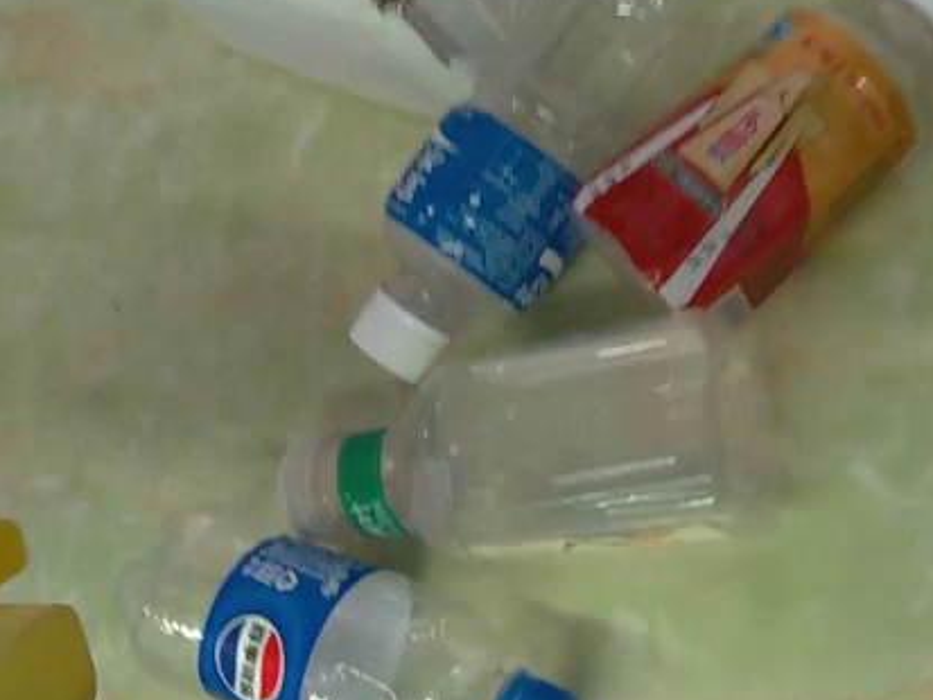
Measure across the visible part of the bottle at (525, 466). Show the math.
True size ≈ 5.4 cm
Edges: (515, 353), (533, 540)
Size in pixels = √((533 - 515)² + (540 - 353)²) = 188 px
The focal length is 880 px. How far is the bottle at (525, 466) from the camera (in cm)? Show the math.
Distance = focal length × true size / size in pixels = 880 × 5.4 / 188 = 25.3 cm
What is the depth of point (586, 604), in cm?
28.4
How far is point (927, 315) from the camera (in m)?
0.268
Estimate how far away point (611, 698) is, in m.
0.270
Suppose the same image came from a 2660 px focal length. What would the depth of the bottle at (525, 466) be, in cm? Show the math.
Distance = focal length × true size / size in pixels = 2660 × 5.4 / 188 = 76.4 cm
